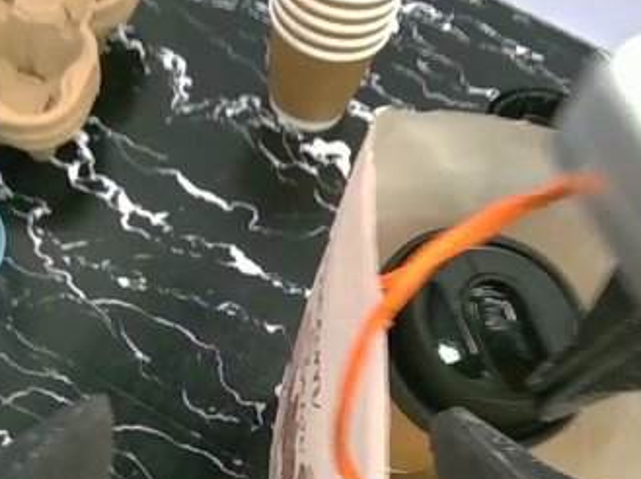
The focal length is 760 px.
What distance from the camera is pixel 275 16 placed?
54.2 cm

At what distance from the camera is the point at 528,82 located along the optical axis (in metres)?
0.698

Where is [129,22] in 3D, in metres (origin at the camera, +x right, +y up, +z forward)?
(-0.158, 0.178, 0.643)

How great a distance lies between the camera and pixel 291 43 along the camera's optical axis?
537 millimetres

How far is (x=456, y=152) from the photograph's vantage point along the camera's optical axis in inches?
11.52

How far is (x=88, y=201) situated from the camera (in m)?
0.541

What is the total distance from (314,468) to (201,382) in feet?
0.764

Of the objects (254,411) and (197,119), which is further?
(197,119)

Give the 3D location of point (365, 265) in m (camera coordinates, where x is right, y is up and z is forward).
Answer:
(0.014, -0.009, 0.241)

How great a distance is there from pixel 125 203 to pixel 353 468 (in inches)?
15.24

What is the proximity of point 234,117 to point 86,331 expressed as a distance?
21.5 cm

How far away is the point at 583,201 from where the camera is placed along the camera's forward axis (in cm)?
12.6

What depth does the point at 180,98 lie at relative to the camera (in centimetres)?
60.9

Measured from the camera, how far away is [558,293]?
0.285 meters

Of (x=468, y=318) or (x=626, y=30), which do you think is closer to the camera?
(x=468, y=318)

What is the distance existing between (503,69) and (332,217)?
23.8cm

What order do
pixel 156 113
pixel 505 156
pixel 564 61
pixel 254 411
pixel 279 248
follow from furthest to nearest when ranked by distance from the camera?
pixel 564 61, pixel 156 113, pixel 279 248, pixel 254 411, pixel 505 156
